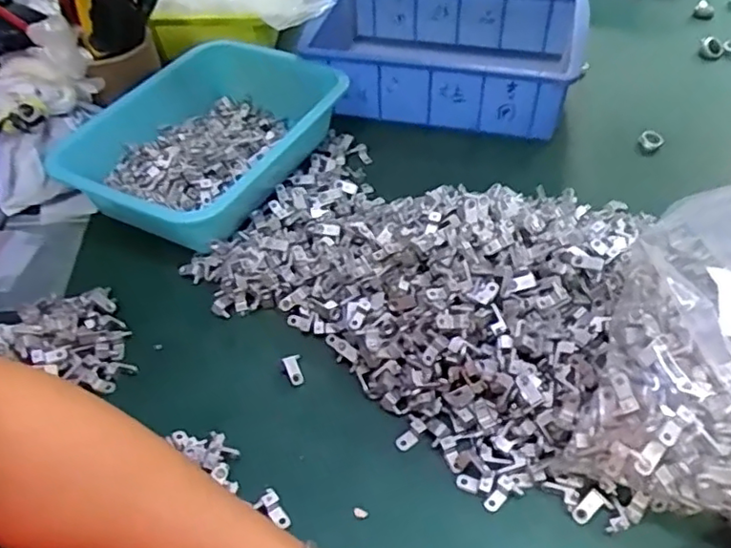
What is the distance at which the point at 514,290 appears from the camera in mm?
464

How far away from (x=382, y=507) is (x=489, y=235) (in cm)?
21.7

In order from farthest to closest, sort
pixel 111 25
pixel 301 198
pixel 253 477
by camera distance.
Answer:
1. pixel 111 25
2. pixel 301 198
3. pixel 253 477

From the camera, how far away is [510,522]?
0.403 metres

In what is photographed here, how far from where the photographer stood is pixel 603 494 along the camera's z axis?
40.1cm

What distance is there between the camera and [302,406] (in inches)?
18.49

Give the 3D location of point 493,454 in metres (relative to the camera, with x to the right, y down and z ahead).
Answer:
(0.087, 0.123, 0.422)

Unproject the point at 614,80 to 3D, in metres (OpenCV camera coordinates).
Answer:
(0.309, -0.240, 0.776)

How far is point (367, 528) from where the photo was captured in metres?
0.404

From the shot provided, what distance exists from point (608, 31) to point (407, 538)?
0.713 meters

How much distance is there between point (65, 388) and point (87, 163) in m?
0.356

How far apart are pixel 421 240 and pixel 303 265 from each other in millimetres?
106

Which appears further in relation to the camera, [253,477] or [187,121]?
[187,121]

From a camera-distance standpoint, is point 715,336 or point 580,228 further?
point 580,228

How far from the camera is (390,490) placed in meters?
0.420

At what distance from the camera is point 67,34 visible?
0.666 metres

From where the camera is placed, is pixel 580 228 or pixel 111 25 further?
pixel 111 25

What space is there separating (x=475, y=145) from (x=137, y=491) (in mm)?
519

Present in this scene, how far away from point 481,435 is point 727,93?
57.6 cm

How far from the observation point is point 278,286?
0.533 m

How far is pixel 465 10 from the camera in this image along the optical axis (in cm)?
79.0

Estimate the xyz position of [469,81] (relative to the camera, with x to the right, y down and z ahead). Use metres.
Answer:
(0.109, -0.201, 0.652)

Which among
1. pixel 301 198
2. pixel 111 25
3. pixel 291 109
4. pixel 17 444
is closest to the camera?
pixel 17 444
